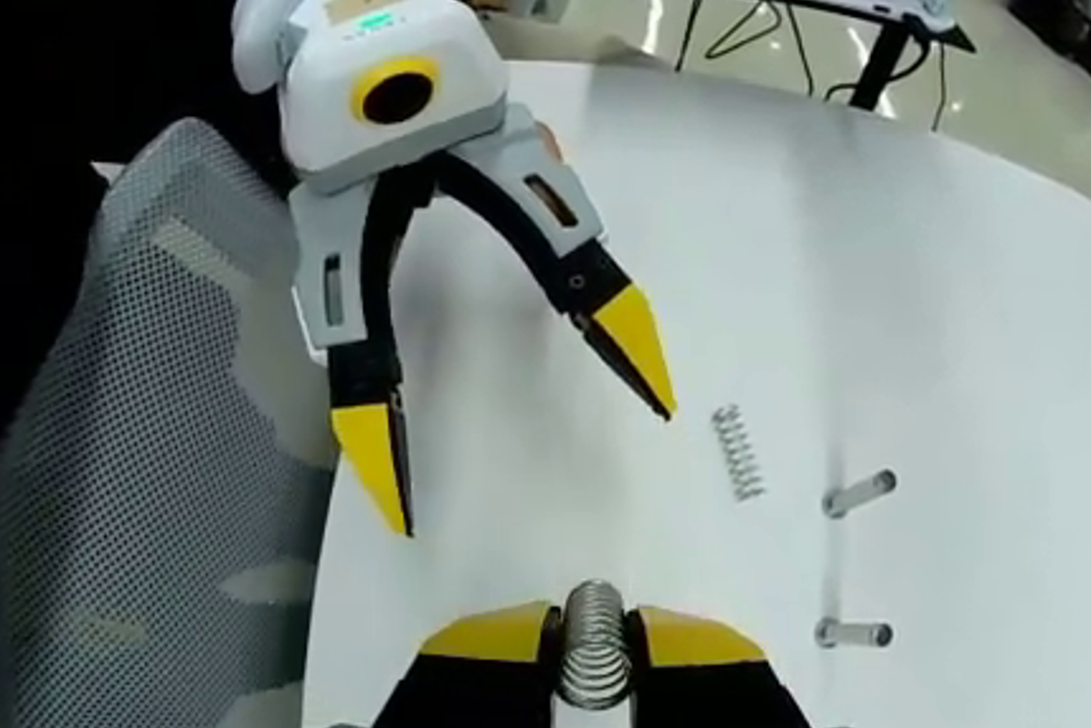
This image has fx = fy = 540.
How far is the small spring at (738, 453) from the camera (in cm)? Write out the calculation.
Real size ≈ 5.4 cm
Opposite edges: (722, 406), (753, 498)
Apparent size = √((753 − 722)² + (498 − 406)²) = 97 px
Depth = focal length × real size ÷ apparent size = 540 × 5.4 ÷ 97 = 30.1 cm
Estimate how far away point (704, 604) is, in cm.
25.3
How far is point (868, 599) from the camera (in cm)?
25.1
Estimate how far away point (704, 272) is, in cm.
33.6
